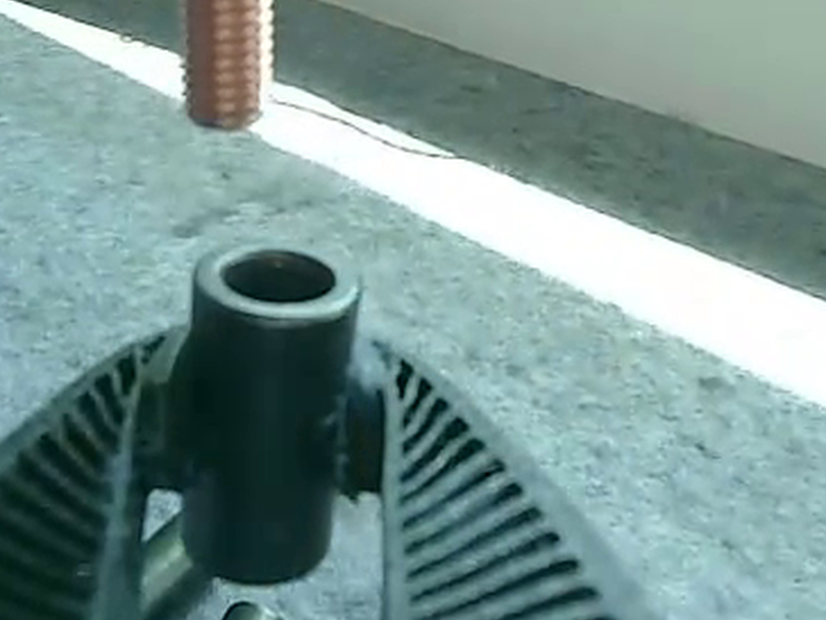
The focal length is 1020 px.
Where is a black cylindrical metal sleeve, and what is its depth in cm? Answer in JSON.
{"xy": [262, 369], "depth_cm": 11.1}
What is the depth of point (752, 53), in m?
0.462
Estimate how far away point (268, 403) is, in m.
0.112
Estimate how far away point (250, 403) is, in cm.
11.3
